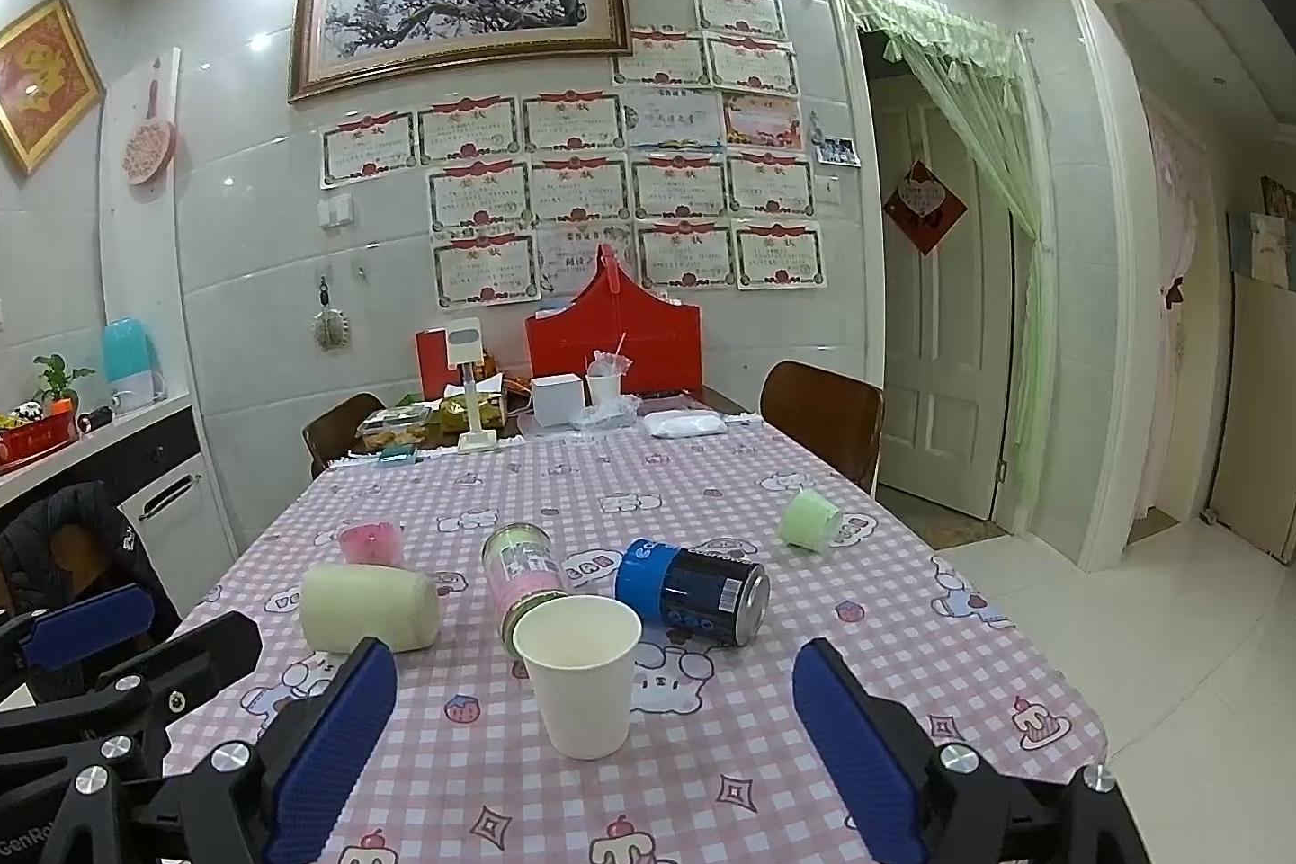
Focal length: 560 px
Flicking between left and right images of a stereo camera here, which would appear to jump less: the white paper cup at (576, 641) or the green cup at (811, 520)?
the green cup
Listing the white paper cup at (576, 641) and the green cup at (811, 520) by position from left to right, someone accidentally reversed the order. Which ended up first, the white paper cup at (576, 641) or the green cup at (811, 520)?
the green cup
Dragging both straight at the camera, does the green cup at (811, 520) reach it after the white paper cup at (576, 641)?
yes
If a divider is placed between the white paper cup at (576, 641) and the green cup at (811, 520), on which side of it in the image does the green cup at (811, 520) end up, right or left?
right
